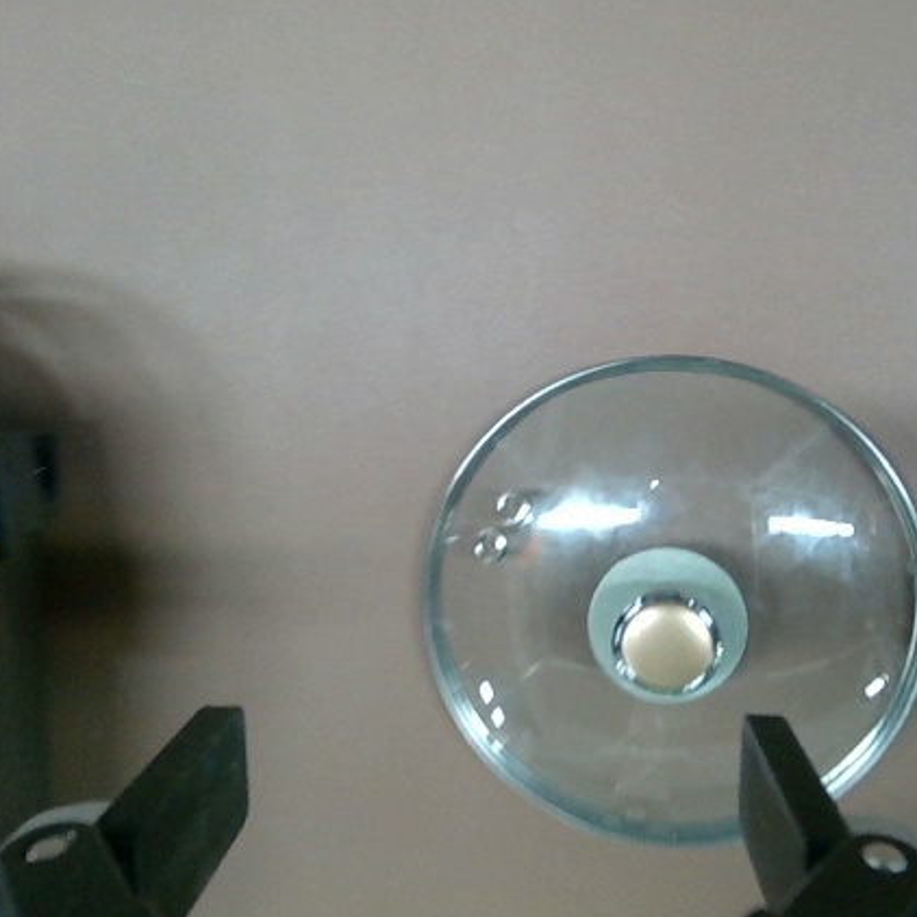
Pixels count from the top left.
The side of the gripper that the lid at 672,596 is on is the right.
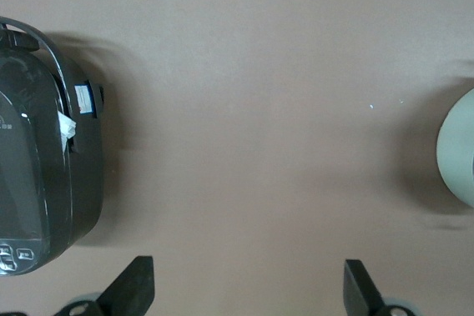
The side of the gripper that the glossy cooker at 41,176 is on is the left.
